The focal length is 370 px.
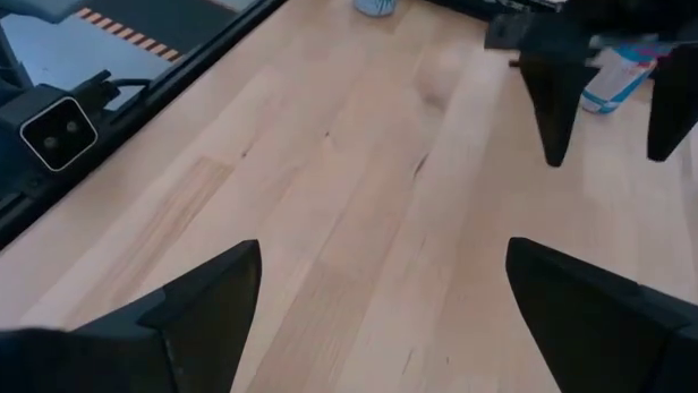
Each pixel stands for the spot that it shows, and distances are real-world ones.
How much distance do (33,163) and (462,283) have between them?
1.017 ft

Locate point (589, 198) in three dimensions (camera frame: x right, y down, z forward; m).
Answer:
(0.215, 0.002, 0.329)

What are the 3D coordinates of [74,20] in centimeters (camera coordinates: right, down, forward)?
(-116.2, -74.3, 153.8)

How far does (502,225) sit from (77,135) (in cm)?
32.9

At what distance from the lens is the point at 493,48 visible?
0.788 ft

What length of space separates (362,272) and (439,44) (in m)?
0.31

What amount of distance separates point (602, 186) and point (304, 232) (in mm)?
278

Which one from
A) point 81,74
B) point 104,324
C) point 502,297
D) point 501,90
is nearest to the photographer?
point 104,324

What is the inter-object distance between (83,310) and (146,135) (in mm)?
147

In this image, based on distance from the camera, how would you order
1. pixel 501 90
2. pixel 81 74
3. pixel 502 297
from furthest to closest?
1. pixel 81 74
2. pixel 501 90
3. pixel 502 297

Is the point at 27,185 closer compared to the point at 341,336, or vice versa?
the point at 341,336

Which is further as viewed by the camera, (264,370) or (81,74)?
(81,74)

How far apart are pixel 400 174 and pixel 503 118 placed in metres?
0.14

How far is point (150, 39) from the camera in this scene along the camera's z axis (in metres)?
1.53

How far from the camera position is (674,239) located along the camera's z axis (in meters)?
0.32

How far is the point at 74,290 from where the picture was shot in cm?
22.7

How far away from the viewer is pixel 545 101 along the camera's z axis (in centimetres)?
24.2

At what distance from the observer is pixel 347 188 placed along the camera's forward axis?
300 millimetres

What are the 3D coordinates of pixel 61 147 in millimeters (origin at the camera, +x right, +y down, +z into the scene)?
(-201, -34, 254)

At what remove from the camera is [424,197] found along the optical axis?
0.30 meters

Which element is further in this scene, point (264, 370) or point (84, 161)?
point (84, 161)

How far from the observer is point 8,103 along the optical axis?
23.5cm

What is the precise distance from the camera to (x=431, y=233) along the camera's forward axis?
0.29m
